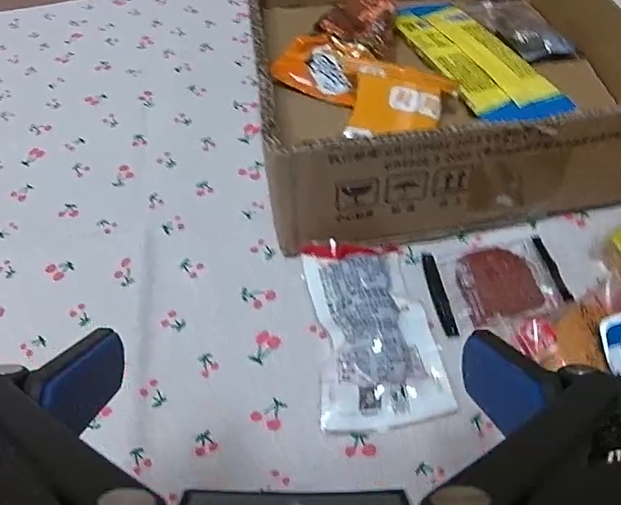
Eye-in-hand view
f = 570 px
The scene depth at the spot at (139, 174) is 33.4 cm.
The z-distance from the camera to the spot at (6, 248) is 29.9 cm.
The spot at (407, 177) and the spot at (139, 174) are 16.8 cm apart.
The scene depth at the spot at (510, 375) is 11.5 cm.
The distance of the spot at (502, 485) from the spot at (170, 25) is about 45.3 cm.
The Euclidean distance from the spot at (378, 405) to the spot at (510, 375) measures 13.5 cm.
Of the spot at (407, 177) and the spot at (170, 25), the more remote from the camera is the spot at (170, 25).
